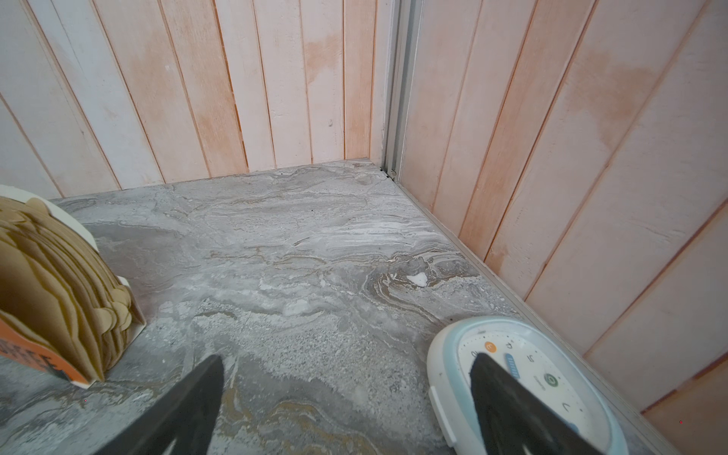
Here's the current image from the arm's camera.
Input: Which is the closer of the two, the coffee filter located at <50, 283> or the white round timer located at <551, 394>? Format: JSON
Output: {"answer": "white round timer"}
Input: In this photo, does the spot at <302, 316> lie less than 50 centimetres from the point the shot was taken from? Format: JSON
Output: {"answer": true}
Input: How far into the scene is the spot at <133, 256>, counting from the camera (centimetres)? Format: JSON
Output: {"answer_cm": 29.6}
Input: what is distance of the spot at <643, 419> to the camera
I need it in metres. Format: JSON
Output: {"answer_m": 0.212}
